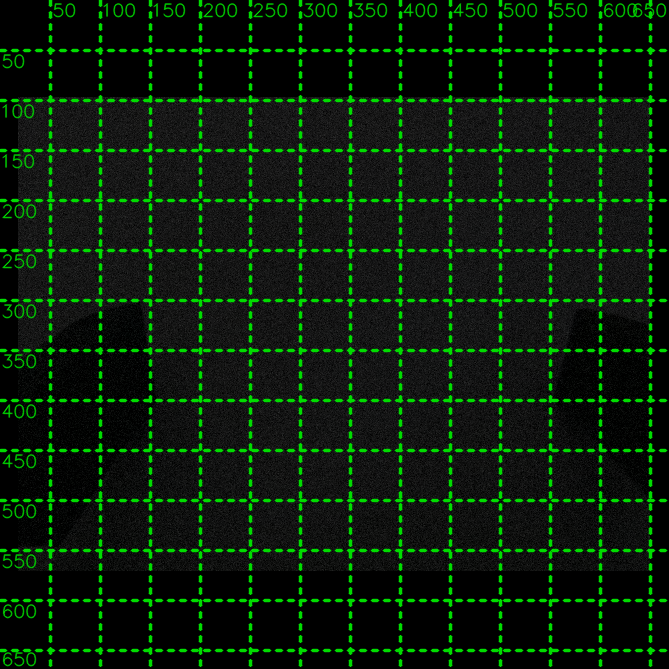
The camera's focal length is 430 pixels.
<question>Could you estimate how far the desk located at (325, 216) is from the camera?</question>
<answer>4.7 in</answer>
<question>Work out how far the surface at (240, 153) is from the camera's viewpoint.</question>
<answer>5.0 in</answer>
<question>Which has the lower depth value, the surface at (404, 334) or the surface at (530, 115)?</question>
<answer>The surface at (404, 334)</answer>
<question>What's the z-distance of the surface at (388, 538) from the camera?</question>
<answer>3.4 in</answer>
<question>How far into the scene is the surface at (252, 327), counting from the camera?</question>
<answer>4.1 in</answer>
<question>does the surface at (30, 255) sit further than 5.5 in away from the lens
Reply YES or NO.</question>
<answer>NO</answer>
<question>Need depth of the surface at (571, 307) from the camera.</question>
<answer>4.4 in</answer>
